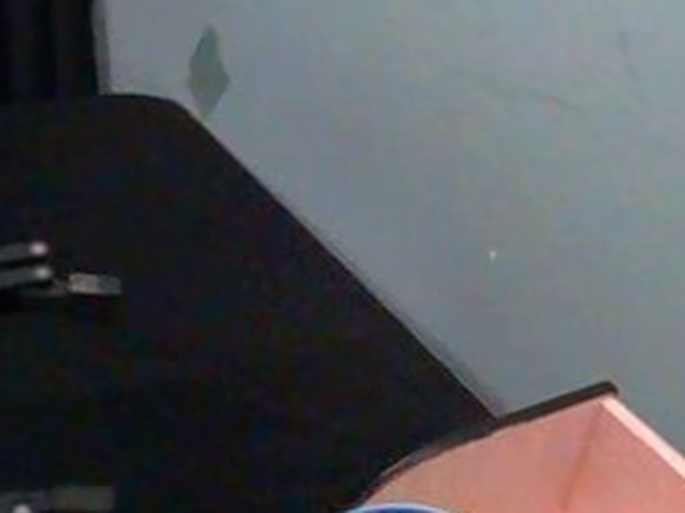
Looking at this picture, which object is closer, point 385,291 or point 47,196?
point 385,291

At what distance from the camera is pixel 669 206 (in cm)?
38.9

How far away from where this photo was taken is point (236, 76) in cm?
70.9

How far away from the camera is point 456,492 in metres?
0.29

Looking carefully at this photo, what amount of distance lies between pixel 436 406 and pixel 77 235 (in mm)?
260

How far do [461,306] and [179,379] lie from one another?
0.16m

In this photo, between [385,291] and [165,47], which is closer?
[385,291]

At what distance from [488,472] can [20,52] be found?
2.338 ft

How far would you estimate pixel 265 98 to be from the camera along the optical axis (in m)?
0.68

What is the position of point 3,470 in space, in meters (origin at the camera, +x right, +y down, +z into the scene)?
(-0.155, 0.098, 0.439)

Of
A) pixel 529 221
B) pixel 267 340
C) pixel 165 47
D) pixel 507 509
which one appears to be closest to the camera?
pixel 507 509

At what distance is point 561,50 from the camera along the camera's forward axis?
42.2 centimetres

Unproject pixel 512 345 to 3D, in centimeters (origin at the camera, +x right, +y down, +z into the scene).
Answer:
(8.8, 4.7, 49.8)

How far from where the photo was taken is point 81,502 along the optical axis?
281 mm

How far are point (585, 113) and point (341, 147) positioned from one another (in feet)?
0.70

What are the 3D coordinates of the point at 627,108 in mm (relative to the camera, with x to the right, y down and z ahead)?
(117, -61, 397)

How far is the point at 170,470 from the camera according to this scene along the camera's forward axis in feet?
1.48

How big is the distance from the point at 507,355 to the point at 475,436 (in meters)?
0.22

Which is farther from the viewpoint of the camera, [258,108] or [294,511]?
[258,108]

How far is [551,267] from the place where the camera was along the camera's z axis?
459 mm

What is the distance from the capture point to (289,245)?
634mm

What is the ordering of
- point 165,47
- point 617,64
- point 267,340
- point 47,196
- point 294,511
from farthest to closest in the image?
point 165,47
point 47,196
point 267,340
point 294,511
point 617,64

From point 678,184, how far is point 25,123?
20.81 inches
